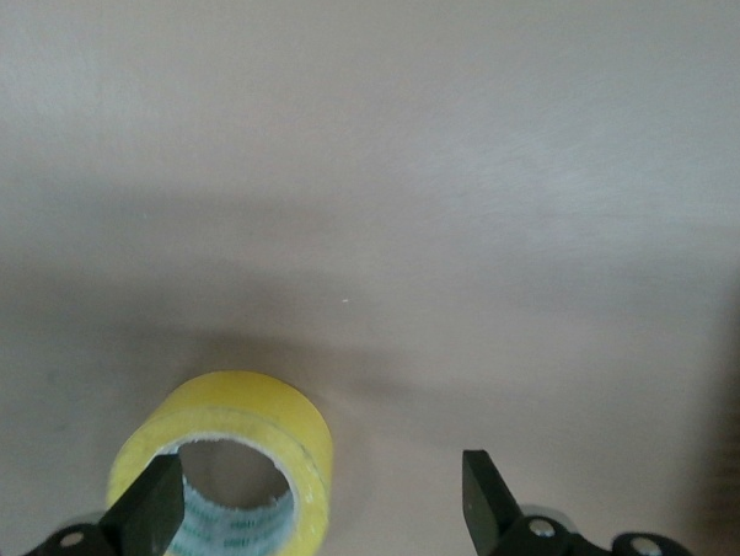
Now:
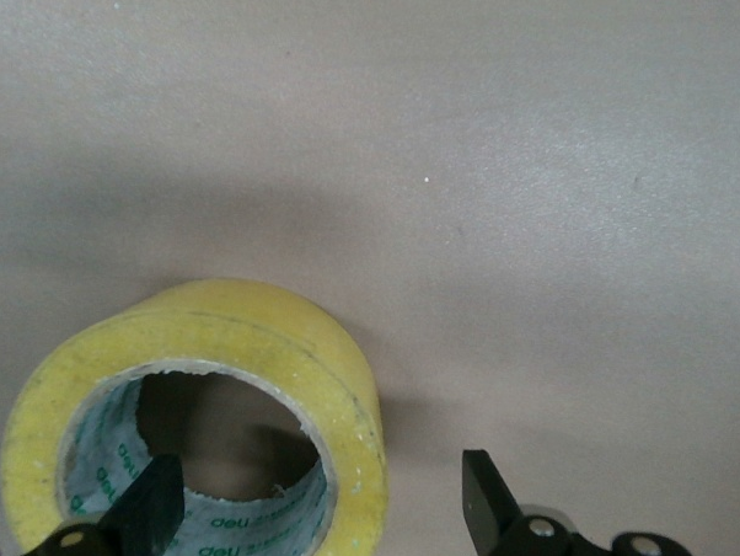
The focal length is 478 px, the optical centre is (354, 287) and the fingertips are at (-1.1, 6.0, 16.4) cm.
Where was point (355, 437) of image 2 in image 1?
[305, 468]
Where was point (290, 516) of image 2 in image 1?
[279, 517]
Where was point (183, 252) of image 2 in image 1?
[198, 356]
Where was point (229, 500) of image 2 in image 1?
[241, 508]
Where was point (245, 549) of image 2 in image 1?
[252, 539]
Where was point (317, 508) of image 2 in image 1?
[293, 511]
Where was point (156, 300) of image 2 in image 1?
[186, 397]
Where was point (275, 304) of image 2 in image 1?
[255, 392]
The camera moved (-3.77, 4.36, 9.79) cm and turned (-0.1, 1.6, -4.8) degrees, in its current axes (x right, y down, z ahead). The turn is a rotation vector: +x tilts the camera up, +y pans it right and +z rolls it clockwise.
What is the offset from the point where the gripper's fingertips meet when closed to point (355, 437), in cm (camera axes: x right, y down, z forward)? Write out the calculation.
Same point in image 1: (305, 468)
Lens distortion: small
With the camera's turn undone = (305, 468) rotated by (0.1, -1.6, 4.8) degrees = (277, 462)
Disparity in x = 277 - 355 = -78 px
Pixels from centre = 277 - 354 = -77 px
Depth = (focal length · move right - pixels from centre · move ahead) / disparity = (478 · (-3.77) - (-77) · 9.79) / (-78) = (-1802.06 - (-753.83)) / (-78) = -1048.23 / (-78) = 13.4 cm
Right of the camera = (x - centre x) · depth / focal length = (355 - 354) · 13.4 / 478 = 0.0 cm
Down from the camera = (y - centre y) · depth / focal length = (437 - 287) · 13.4 / 478 = 4.2 cm
Offset = (right, down, depth) - fingertips = (0.0, 4.2, 13.4) - (-1.1, 6.0, 16.4) = (1.1, -1.8, -3.0) cm
Between the fingers? no
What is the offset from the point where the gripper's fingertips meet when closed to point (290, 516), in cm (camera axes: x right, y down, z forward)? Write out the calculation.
Same point in image 1: (279, 517)
Lens distortion: small
With the camera's turn undone = (279, 517) rotated by (0.1, -1.6, 4.8) degrees = (246, 510)
Disparity in x = 246 - 290 = -44 px
Pixels from centre = 246 - 354 = -108 px
Depth = (focal length · move right - pixels from centre · move ahead) / disparity = (478 · (-3.77) - (-108) · 9.79) / (-44) = (-1802.06 - (-1057.32)) / (-44) = -744.74 / (-44) = 16.9 cm
Right of the camera = (x - centre x) · depth / focal length = (290 - 354) · 16.9 / 478 = -2.3 cm
Down from the camera = (y - centre y) · depth / focal length = (516 - 287) · 16.9 / 478 = 8.1 cm
Offset = (right, down, depth) - fingertips = (-2.3, 8.1, 16.9) - (-1.1, 6.0, 16.4) = (-1.2, 2.1, 0.5) cm
Between the fingers? no
